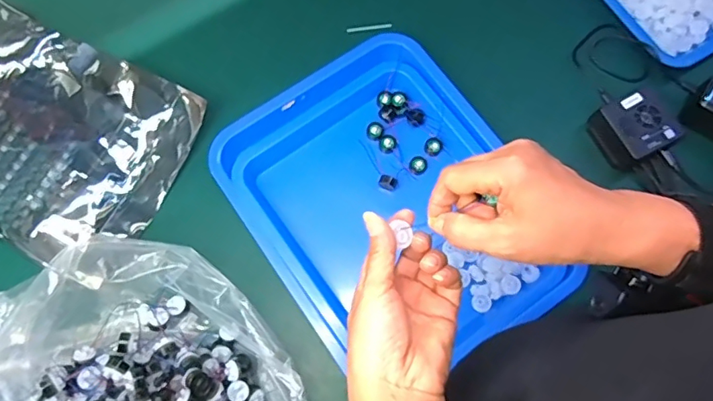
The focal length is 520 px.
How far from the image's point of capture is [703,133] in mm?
646

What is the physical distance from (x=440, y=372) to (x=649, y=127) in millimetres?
449

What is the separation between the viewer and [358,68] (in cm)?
64.6

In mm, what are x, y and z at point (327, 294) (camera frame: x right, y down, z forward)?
(-32, 103, 571)

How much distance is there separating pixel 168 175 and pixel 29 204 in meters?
0.163

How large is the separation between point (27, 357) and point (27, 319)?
3.6 cm

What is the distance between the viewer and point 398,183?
1.995 feet

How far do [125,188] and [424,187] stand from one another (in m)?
0.358

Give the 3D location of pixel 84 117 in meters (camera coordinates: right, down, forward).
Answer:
(-0.329, -0.101, 0.627)

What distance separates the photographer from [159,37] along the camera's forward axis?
90.9cm

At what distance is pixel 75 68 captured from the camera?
0.644 metres

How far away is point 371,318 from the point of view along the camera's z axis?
327 mm

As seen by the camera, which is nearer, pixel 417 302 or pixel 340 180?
pixel 417 302

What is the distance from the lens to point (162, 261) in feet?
1.833

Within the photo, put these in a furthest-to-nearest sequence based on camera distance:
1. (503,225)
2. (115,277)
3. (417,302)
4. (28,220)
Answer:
(28,220), (115,277), (417,302), (503,225)

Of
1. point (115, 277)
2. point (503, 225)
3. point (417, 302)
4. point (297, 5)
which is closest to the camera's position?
point (503, 225)

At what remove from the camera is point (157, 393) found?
49.9cm

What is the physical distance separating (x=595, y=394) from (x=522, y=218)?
0.105 m

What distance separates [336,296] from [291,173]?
0.523 feet

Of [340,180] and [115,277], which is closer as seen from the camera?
[115,277]

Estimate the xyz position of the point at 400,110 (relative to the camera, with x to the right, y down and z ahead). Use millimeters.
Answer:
(54, -111, 639)

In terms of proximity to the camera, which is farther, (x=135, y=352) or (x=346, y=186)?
(x=346, y=186)

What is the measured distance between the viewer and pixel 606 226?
0.315 m
